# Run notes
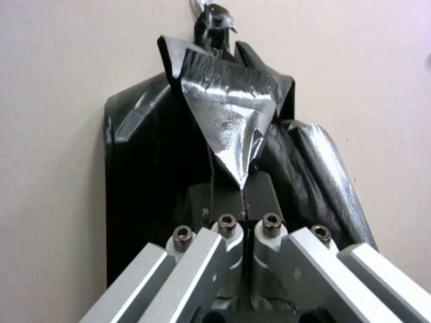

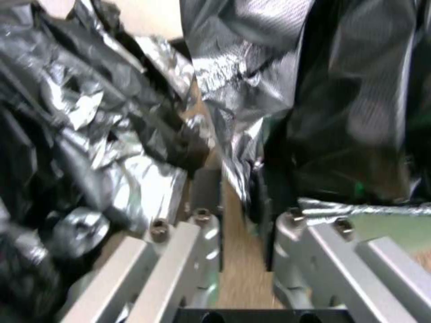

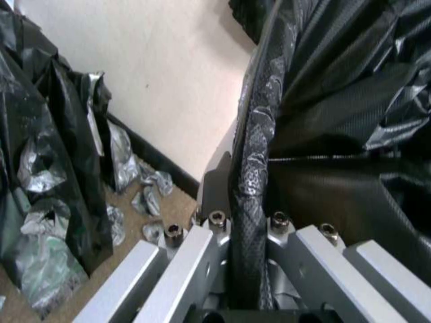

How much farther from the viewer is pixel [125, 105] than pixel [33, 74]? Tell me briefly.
My estimate is 20.4 cm.
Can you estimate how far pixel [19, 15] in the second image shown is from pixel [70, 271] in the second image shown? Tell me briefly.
They're about 25.1 cm apart.
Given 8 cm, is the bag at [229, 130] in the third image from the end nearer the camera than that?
no
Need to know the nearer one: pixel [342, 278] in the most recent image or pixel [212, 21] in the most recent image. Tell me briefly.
It looks like pixel [342, 278] in the most recent image is nearer.
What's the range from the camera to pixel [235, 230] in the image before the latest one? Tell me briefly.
32.4 cm, roughly.
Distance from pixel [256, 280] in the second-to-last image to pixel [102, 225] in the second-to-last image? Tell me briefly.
Approximately 21.7 cm.
